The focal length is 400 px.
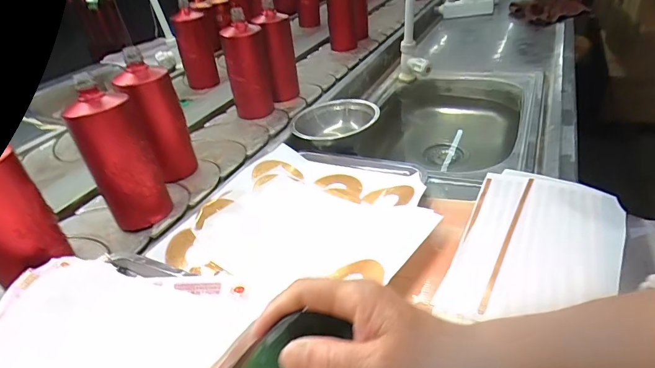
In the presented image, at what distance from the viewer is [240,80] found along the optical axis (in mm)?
841

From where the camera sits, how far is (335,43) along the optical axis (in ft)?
4.295

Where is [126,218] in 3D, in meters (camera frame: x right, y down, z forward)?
(-0.289, 0.049, 0.573)

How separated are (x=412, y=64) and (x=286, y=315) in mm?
822

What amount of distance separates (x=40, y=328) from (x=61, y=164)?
0.491 metres

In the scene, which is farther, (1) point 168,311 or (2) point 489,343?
(1) point 168,311

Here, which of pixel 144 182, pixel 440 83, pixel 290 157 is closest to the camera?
pixel 144 182

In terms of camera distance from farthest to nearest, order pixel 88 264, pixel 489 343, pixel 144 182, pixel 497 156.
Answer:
1. pixel 497 156
2. pixel 144 182
3. pixel 88 264
4. pixel 489 343

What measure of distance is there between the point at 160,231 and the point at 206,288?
0.193 m

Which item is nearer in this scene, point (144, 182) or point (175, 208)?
point (144, 182)

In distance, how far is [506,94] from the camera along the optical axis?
946 millimetres

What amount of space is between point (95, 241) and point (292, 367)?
46.2 cm

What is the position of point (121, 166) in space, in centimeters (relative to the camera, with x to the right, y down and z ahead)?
(-27.5, -2.3, 53.4)

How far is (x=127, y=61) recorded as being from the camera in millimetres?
610

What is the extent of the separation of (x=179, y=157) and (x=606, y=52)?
167.5 cm

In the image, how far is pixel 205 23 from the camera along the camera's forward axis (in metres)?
1.008

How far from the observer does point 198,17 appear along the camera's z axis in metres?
1.006

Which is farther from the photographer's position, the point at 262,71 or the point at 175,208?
the point at 262,71

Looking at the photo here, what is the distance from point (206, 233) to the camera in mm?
558

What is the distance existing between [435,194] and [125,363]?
437mm

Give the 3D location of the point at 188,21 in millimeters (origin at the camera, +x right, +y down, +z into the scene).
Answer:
(-351, -411, 1012)

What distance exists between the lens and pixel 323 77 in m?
1.074

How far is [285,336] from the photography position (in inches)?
9.35
